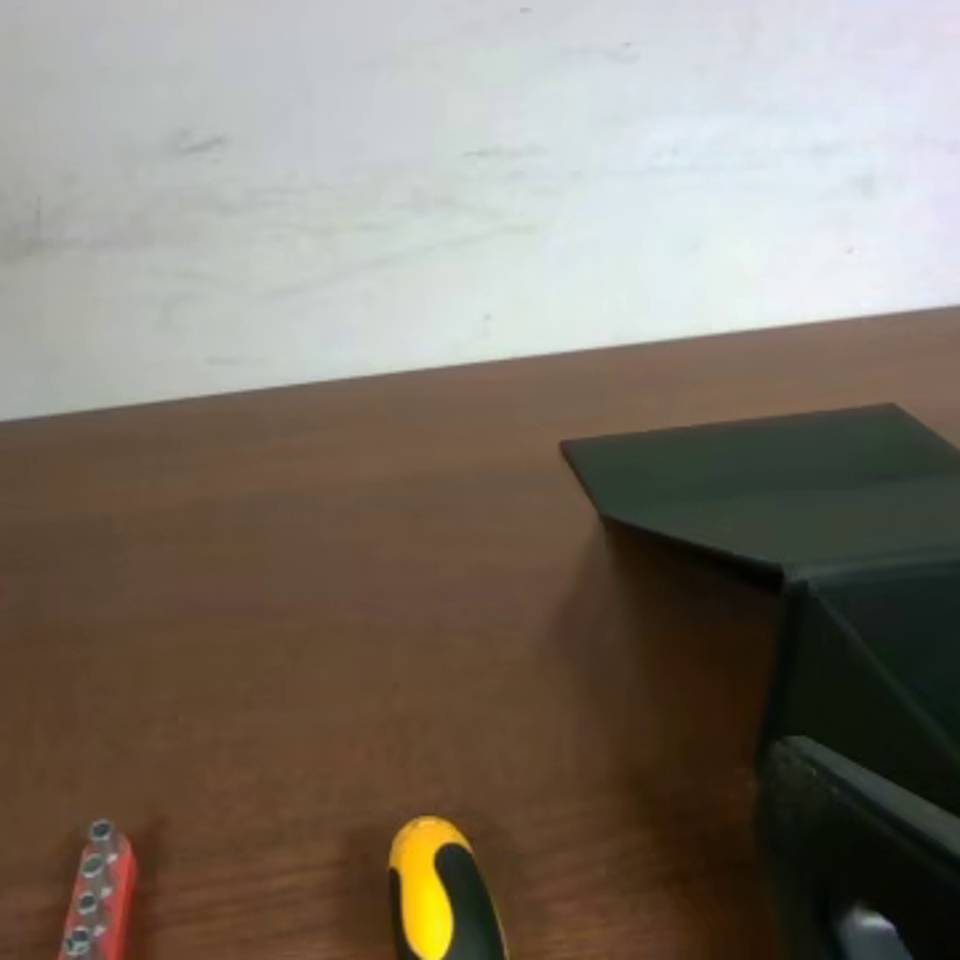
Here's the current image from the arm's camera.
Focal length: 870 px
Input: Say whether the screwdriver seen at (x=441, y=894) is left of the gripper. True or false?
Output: false
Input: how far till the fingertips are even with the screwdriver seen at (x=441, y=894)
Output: Estimated 3.7 inches.
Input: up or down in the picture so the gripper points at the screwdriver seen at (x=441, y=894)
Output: The answer is down.
